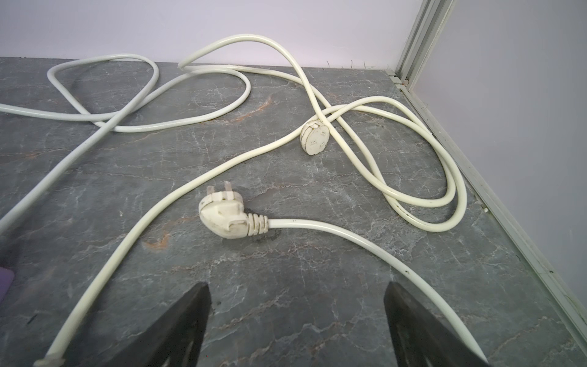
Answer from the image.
<question>how far left or right do the fingers have to go to be in line with the white plug at pixel (225, 218)
Answer in mm. Return JSON. Use signs: + is right.</question>
<answer>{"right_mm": -52}</answer>
<question>How far does the arm still need to advance before the fingertips are even with the white plug at pixel (225, 218)? Answer in mm. Return JSON.</question>
<answer>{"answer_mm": 66}</answer>
